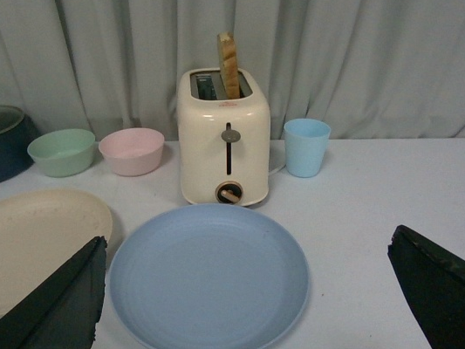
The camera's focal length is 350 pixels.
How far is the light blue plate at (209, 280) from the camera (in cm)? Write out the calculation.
Physical span ≈ 21.8 cm
Edge pixels: (110, 283), (308, 283)
Span in pixels = 308 − 110 = 198 px
Depth = focal length × physical span ÷ span in pixels = 350 × 21.8 ÷ 198 = 38.5 cm
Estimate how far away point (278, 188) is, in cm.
57.5
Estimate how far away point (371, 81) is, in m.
0.642
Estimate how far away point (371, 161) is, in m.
0.637
